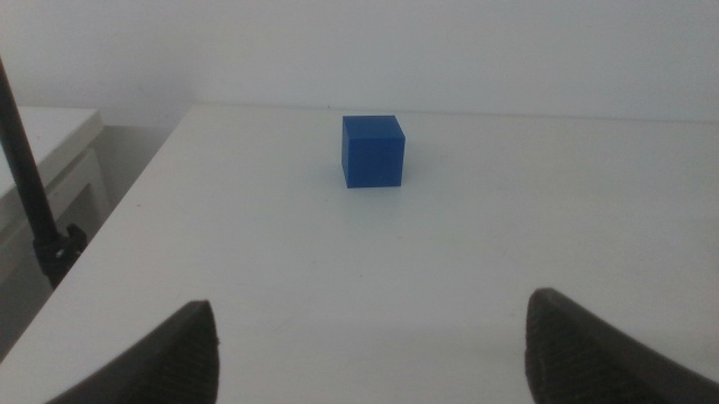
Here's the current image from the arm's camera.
1. Is point (306, 88) farther from the camera than point (595, 330), or is it the other way around? Reply in plain English.
Measured from the camera, the farther of point (306, 88) and point (595, 330) is point (306, 88).
2. Can you tell if point (312, 205) is closer to the camera than point (453, 36)?
Yes.
3. Along the viewing direction, how far away is point (656, 202), in cm? Reply in plain English.
The range from the camera to point (656, 202) is 46.6 cm.
4. How far into the scene is point (366, 201), counting from the camera, in cm? Reply in plain English.
Seen from the camera, point (366, 201) lies at a depth of 46.0 cm.
5. Range to point (660, 299), in cm? Reply in plain English.
The range from the camera to point (660, 299) is 35.6 cm.
6. Point (306, 88) and point (366, 201): distance, in cm? Reply in plain English.
The estimated distance from point (366, 201) to point (306, 88) is 22.3 cm.
